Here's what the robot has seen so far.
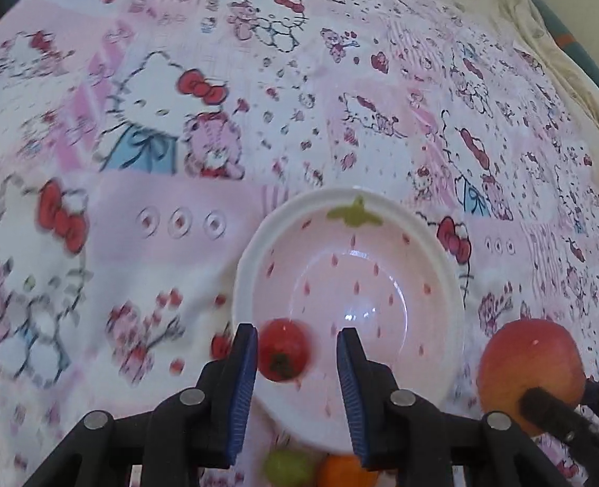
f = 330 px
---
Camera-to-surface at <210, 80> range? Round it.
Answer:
25cm
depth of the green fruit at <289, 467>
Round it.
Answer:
17cm
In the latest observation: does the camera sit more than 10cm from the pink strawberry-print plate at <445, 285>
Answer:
yes
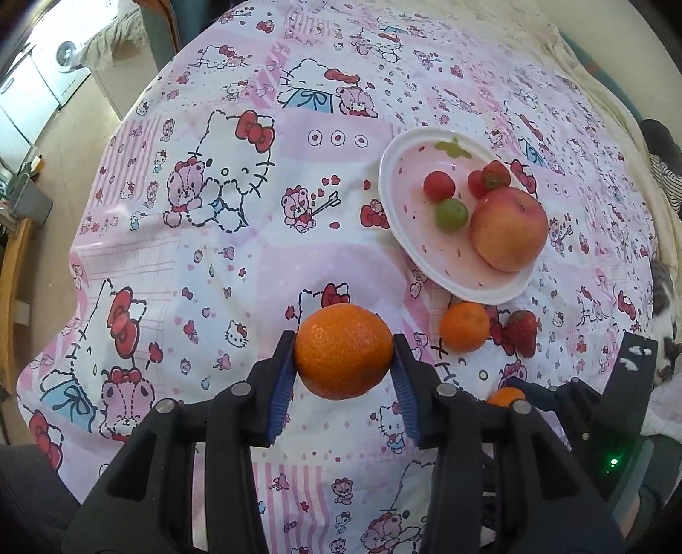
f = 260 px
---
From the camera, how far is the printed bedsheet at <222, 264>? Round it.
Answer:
18cm
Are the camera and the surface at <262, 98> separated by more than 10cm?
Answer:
yes
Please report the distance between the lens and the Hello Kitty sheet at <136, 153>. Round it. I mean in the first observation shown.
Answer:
19cm
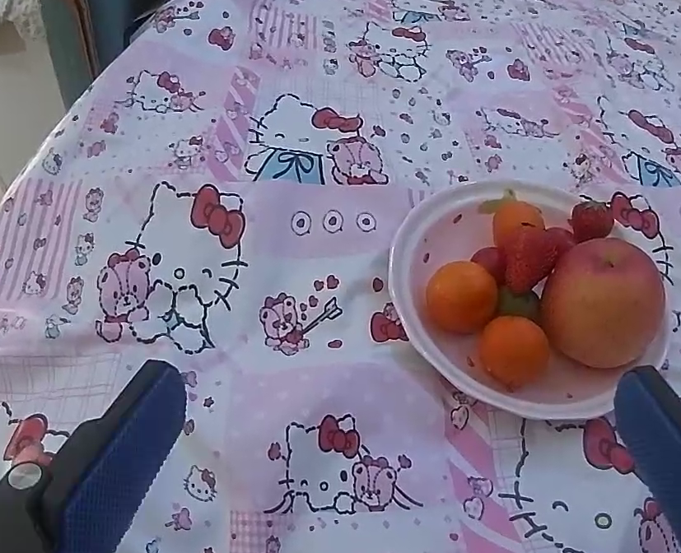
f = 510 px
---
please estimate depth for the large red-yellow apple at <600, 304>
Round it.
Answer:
26cm
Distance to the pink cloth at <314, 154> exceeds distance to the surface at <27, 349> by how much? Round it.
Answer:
11cm
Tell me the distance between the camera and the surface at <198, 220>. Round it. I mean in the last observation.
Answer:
34cm
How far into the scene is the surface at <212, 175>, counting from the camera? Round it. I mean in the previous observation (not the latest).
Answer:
20cm
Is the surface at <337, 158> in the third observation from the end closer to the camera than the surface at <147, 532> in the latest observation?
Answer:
no
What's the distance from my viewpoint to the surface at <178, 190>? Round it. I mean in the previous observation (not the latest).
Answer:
19cm
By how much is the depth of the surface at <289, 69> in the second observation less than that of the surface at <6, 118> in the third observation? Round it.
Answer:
49cm
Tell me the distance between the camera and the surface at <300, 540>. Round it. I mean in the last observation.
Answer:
23cm
